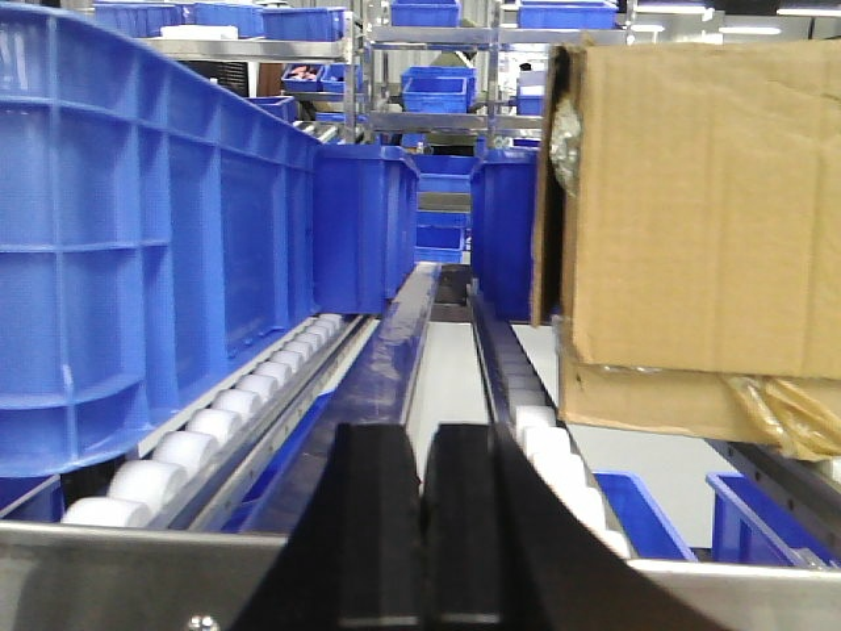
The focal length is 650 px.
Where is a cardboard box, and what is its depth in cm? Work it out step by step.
Location: (697, 216)
Endpoints: (686, 45), (686, 433)
Apparent size = 433 - 45 = 388 px
Physical size: about 19.2 cm
Depth = focal length * physical size / apparent size = 650 * 19.2 / 388 = 32.2 cm
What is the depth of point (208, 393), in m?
0.390
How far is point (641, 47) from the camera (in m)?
0.309
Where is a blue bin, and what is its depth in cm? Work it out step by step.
Location: (365, 196)
Endpoints: (361, 311), (367, 146)
Apparent size = sqrt((367 - 361)^2 + (311 - 146)^2) = 165 px
Physical size: about 17.1 cm
Depth = focal length * physical size / apparent size = 650 * 17.1 / 165 = 67.4 cm
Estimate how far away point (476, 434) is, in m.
0.106
